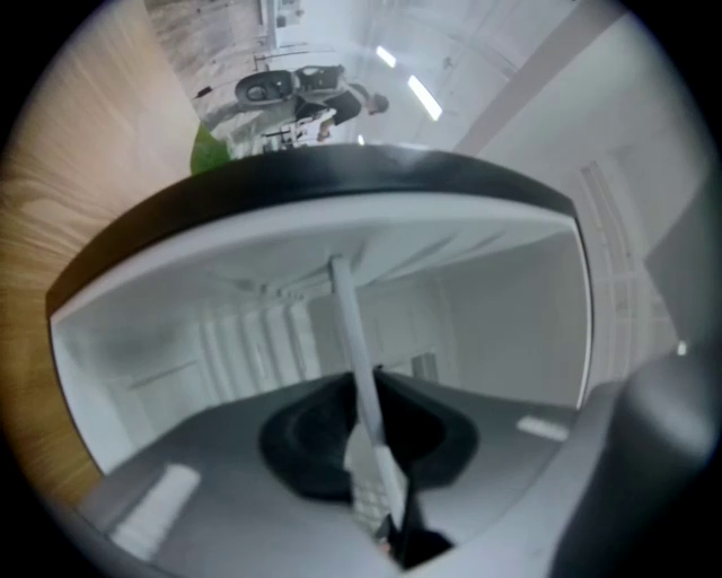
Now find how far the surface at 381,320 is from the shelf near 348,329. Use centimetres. 19.3 centimetres
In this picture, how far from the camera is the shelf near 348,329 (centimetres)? 7.9 centimetres
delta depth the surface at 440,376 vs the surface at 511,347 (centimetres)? 10.8 centimetres
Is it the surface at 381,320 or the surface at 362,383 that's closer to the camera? The surface at 362,383
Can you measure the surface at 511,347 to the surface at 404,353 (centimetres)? 15.8 centimetres
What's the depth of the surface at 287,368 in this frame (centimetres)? 22.9 centimetres
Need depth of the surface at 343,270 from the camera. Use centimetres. 8.1 centimetres
